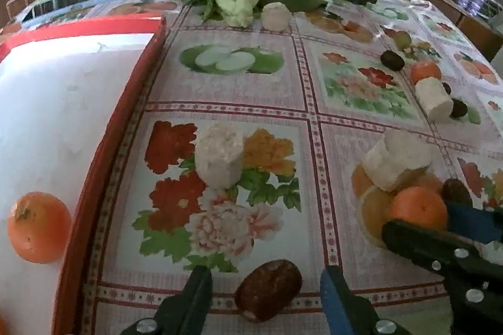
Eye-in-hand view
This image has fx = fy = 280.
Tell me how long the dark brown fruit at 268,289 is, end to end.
3.1 cm.
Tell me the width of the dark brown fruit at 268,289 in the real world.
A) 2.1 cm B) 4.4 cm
A
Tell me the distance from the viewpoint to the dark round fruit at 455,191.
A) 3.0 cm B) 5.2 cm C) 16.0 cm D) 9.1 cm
C
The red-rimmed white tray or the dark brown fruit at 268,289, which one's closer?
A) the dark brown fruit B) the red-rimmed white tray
A
